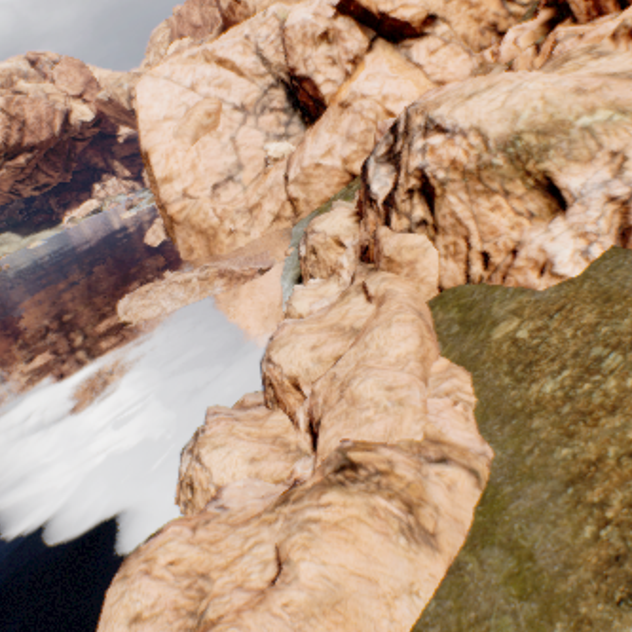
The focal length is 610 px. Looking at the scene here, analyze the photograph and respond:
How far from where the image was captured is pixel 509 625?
1317 centimetres

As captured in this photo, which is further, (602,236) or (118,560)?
(118,560)

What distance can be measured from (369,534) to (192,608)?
4167mm

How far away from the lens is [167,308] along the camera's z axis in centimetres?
4773

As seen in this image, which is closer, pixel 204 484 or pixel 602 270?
pixel 602 270

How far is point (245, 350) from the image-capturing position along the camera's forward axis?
34967mm

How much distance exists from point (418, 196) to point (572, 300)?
889 cm

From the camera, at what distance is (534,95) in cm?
2395

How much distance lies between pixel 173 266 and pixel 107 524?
3941 centimetres

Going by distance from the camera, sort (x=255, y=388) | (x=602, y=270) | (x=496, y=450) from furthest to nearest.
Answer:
(x=255, y=388) > (x=602, y=270) > (x=496, y=450)

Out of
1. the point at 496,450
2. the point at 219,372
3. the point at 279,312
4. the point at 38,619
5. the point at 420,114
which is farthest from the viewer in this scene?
the point at 279,312

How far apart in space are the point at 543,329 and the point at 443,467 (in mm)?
6347

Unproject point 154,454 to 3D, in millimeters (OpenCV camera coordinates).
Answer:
(-7515, 6219, 28424)

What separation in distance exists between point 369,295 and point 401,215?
412cm

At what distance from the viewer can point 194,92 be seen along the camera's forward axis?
2550 inches

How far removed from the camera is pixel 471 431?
704 inches

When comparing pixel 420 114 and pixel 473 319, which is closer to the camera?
pixel 473 319

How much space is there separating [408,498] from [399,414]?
3.51 meters

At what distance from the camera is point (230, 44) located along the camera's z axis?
6394 centimetres

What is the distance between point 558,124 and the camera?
74.3ft

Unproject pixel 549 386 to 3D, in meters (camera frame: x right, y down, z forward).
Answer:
(6.40, 1.82, 17.78)

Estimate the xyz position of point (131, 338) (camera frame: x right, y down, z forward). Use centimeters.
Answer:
(-1391, 154, 4511)

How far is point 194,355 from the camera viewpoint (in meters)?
37.3
